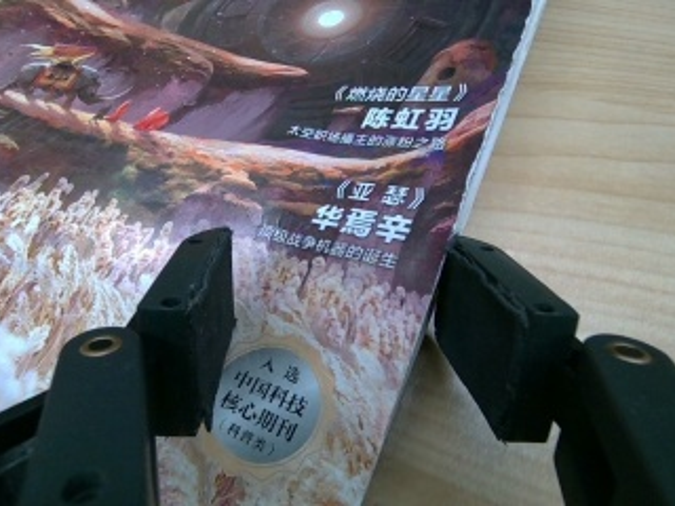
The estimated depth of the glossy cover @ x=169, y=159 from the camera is 122 millimeters.
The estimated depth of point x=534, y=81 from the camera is 161 millimeters.
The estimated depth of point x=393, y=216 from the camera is 99 millimeters.
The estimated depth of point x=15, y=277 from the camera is 100 millimeters.
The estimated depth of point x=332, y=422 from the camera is 81 millimeters.
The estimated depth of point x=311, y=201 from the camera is 104 millimeters.
